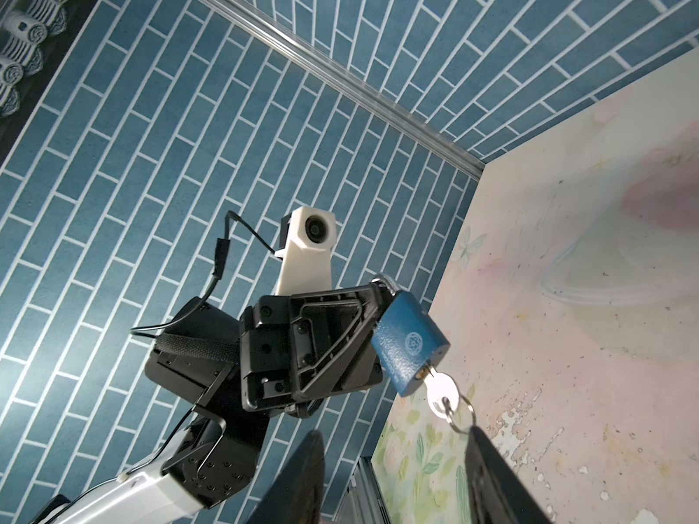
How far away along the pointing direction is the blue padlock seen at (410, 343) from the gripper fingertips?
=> ~49 mm.
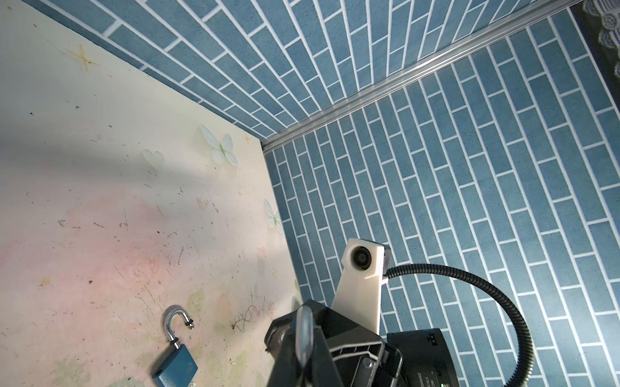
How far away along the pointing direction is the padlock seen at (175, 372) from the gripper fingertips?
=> ~96 mm.
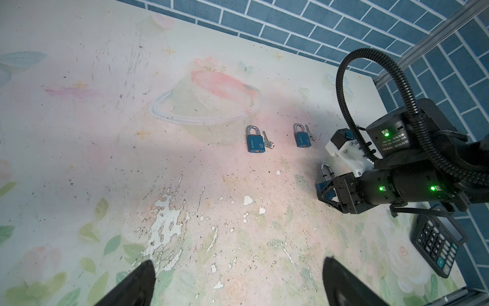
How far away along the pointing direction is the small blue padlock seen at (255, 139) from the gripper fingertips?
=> ~307 mm.
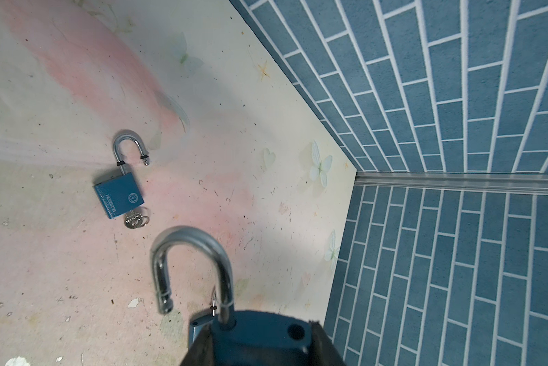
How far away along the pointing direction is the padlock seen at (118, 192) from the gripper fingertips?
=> ~159 mm.
